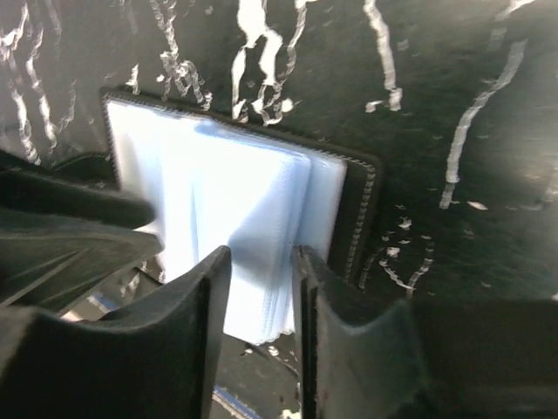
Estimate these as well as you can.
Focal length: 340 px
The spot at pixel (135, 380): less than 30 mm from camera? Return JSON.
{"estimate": false}
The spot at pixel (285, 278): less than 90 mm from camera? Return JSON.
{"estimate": false}
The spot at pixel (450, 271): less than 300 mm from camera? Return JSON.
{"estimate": true}
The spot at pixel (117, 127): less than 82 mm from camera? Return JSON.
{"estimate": false}
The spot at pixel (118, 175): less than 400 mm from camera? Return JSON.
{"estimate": true}
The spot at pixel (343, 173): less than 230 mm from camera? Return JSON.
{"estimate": true}
